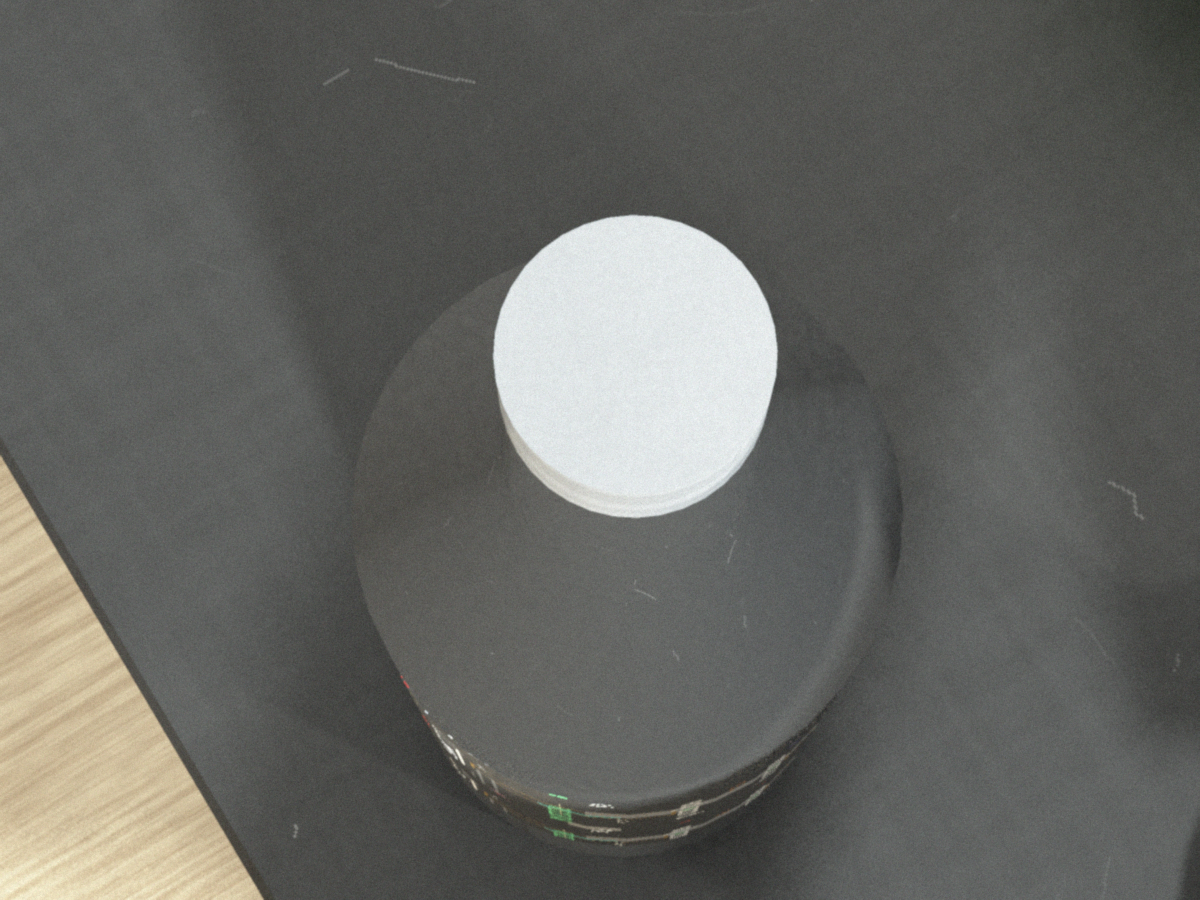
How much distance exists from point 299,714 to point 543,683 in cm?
21.5

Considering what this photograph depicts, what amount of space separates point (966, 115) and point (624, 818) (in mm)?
199

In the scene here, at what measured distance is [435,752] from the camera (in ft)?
2.192

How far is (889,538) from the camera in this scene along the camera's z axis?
18.99 inches

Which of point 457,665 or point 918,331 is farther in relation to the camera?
point 918,331

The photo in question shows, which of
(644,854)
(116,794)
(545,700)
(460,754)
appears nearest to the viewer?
(545,700)

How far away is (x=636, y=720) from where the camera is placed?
46.5cm

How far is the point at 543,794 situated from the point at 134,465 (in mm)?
183

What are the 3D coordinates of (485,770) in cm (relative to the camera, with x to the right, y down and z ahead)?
(-1.7, 4.8, 53.4)

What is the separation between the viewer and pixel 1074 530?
675 millimetres

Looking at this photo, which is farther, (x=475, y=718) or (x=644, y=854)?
(x=644, y=854)

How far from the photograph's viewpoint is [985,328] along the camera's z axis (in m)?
0.681

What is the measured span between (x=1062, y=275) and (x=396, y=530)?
0.246 m

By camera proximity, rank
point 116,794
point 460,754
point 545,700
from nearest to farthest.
point 545,700 < point 460,754 < point 116,794

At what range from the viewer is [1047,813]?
666 mm

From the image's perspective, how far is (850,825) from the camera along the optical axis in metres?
0.666

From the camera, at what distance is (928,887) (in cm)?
66.4

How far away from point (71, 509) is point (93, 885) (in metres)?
0.618

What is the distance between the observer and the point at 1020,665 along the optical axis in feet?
2.201

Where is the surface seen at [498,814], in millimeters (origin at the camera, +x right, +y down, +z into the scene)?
(-19, 68, 661)

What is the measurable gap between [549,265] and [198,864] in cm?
92.3

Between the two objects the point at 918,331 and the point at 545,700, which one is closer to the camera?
the point at 545,700

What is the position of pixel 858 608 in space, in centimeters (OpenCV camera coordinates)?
(3.5, 2.1, 47.7)
